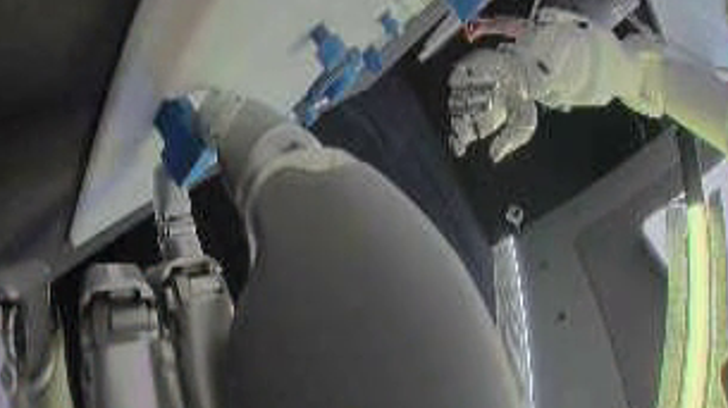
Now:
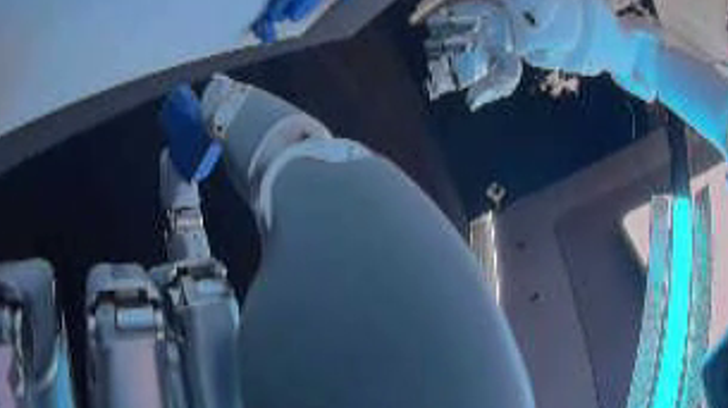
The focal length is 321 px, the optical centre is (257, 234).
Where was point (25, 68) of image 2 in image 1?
[120, 183]
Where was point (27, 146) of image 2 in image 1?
[101, 238]
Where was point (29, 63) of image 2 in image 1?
[125, 179]
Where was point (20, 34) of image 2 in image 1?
[124, 160]
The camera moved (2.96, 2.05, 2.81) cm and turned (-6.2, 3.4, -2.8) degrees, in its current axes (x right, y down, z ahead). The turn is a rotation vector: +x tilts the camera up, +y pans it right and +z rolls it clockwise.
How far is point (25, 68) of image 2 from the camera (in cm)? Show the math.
In image 1: (120, 183)
Lens distortion: too large to triangulate
Depth by eye: about 11.6 cm
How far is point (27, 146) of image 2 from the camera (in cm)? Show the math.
In image 1: (101, 238)
Lens distortion: too large to triangulate
Depth by eye: about 18.1 cm
